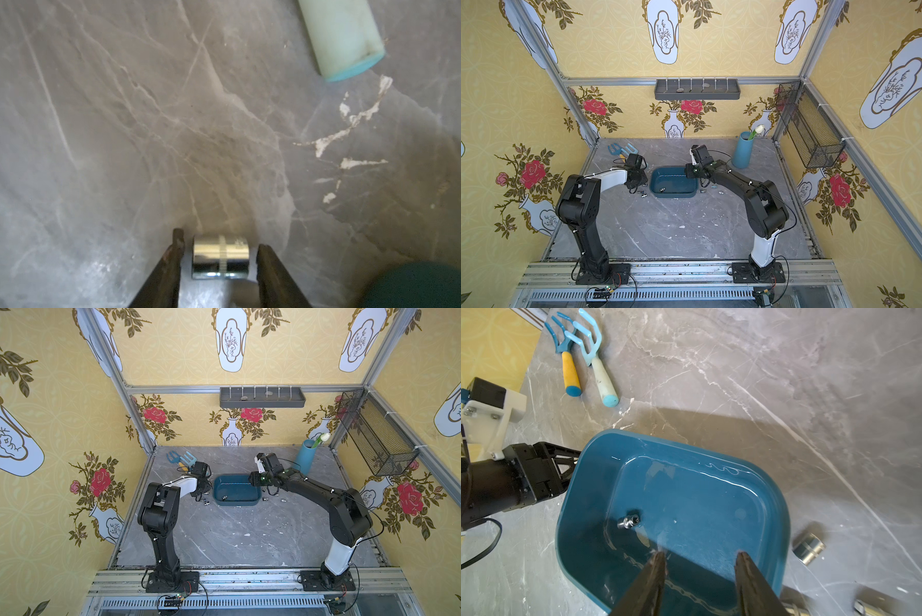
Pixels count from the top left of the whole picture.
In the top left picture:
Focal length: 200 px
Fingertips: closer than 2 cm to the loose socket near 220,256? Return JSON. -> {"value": true}
